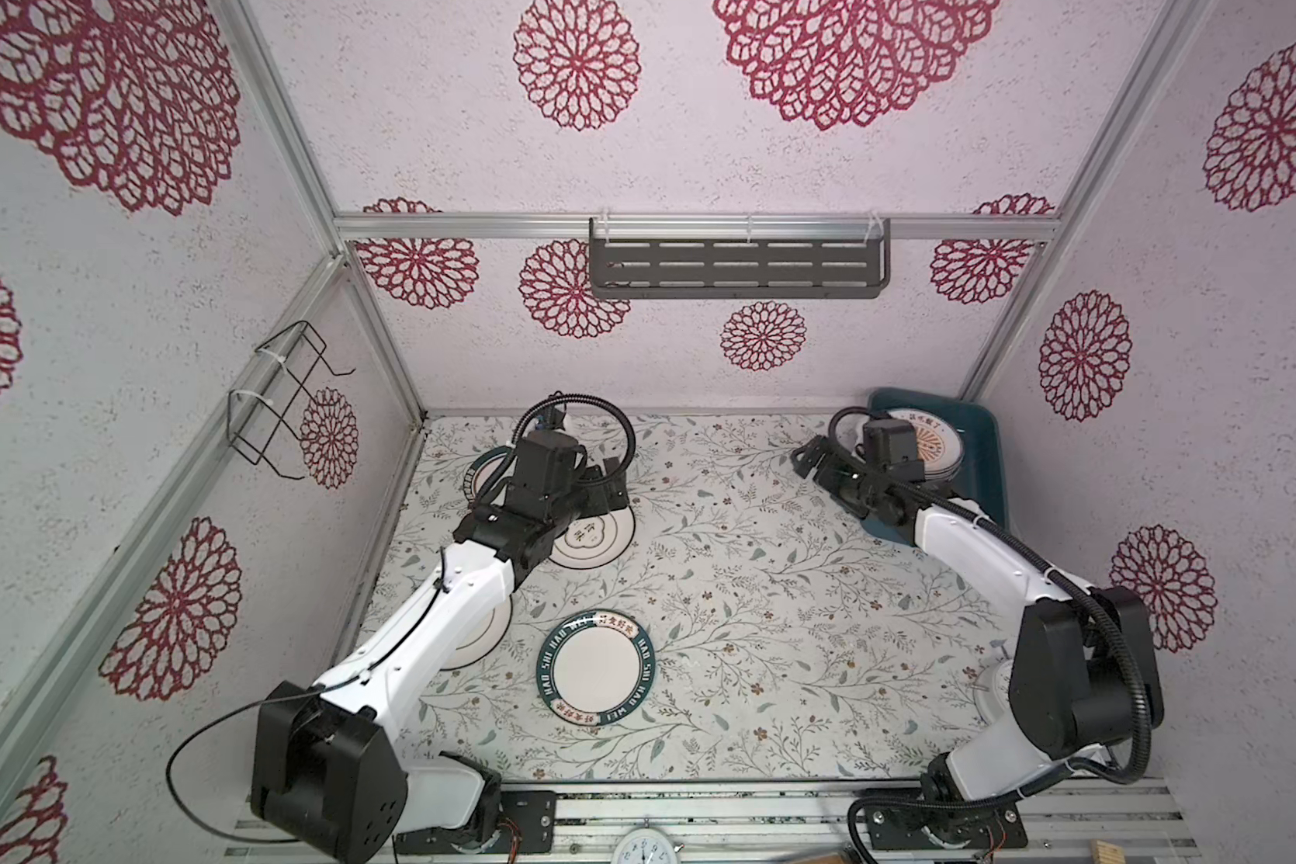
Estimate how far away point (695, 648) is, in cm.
91.1
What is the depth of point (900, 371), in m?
1.228
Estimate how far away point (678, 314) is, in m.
1.110
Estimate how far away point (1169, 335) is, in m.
0.778
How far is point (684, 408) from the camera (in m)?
1.288
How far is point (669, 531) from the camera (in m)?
1.055
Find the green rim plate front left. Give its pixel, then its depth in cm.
(594, 650), 90.7 cm
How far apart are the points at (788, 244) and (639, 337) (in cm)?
34.3
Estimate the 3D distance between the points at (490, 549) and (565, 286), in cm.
65.3
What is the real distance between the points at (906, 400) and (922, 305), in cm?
20.5
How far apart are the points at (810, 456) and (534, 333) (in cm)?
60.9
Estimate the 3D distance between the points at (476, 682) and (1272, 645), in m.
1.004
